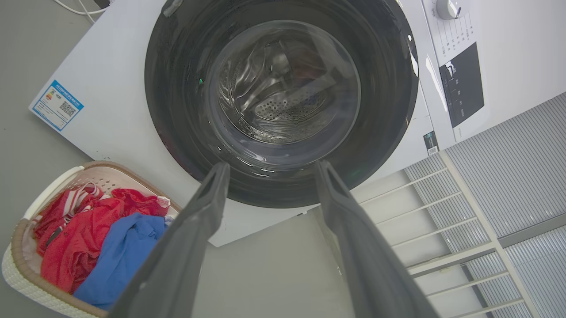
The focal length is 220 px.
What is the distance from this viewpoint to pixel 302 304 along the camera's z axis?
3.449ft

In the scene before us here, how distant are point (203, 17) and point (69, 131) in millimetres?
415

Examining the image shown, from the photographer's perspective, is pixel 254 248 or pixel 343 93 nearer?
pixel 343 93

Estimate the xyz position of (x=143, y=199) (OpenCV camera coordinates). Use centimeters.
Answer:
(-30.4, 10.1, 47.6)

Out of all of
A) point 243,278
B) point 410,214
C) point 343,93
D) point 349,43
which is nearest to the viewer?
point 349,43

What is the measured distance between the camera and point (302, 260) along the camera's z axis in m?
1.274

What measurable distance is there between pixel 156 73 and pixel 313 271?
1.355m

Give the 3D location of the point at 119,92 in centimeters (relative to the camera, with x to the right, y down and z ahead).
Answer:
(-32.1, -12.3, 42.2)

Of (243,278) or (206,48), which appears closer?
(206,48)

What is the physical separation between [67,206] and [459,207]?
251.4 centimetres

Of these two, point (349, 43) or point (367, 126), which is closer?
point (349, 43)

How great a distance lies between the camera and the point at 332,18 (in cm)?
34.0

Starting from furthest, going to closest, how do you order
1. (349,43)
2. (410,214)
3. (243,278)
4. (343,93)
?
(410,214) → (243,278) → (343,93) → (349,43)

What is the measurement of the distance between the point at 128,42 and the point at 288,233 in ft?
3.880

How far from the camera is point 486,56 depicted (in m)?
0.416

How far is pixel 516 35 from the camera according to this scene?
404 mm

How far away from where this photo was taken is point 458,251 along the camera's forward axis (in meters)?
2.026

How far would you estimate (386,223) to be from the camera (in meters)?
1.992

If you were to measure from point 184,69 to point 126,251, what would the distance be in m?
0.356

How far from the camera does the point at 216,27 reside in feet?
1.153

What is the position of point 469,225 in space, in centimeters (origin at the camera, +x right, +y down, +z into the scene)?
(171.8, 65.2, 190.1)

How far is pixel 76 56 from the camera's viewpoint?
38.2cm

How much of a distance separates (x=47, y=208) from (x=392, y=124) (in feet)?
2.149
